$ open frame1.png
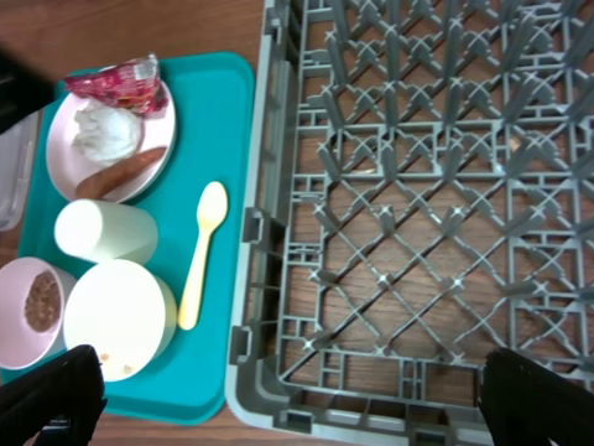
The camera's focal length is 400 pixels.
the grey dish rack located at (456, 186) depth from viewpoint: 38 cm
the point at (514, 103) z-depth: 35 cm
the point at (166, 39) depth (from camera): 52 cm
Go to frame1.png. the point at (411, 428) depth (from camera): 29 cm
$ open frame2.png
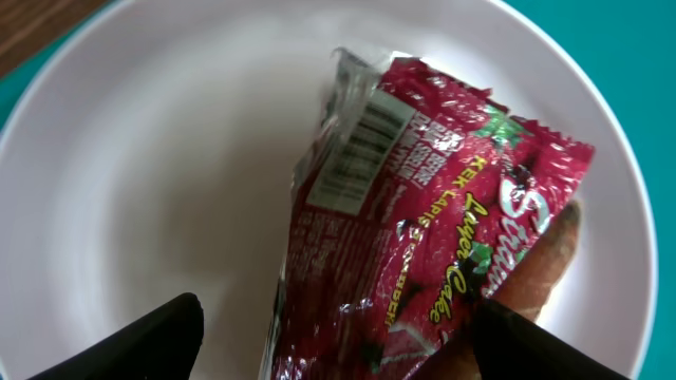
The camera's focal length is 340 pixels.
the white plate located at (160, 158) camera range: 11 cm
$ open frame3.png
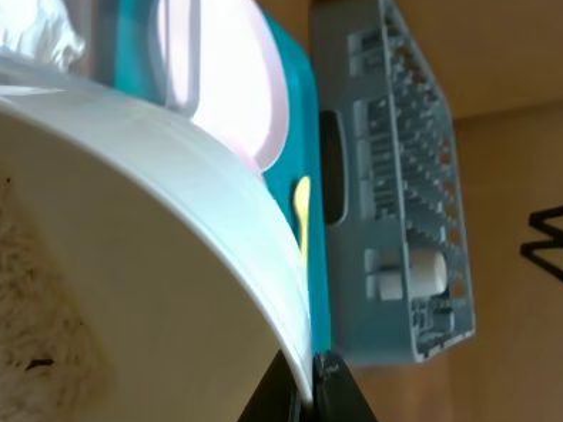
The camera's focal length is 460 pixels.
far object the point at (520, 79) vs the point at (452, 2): The point at (520, 79)
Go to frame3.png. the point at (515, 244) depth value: 110 cm
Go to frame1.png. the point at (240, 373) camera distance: 31 cm
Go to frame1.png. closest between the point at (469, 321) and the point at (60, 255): The point at (469, 321)
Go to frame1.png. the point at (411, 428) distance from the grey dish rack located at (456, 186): 21 cm
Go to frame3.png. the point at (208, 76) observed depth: 40 cm
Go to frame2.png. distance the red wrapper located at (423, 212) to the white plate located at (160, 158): 8 cm
